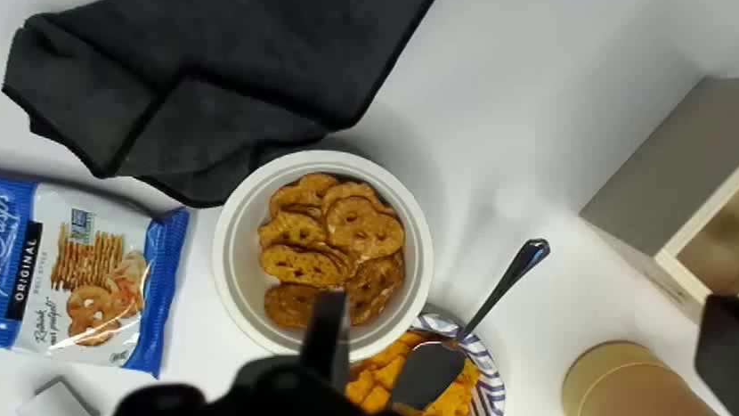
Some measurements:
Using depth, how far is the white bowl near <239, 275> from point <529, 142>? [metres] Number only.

0.24

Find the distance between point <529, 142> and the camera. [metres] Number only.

0.50

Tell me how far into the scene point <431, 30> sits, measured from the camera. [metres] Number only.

0.49

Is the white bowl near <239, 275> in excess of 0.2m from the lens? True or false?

true

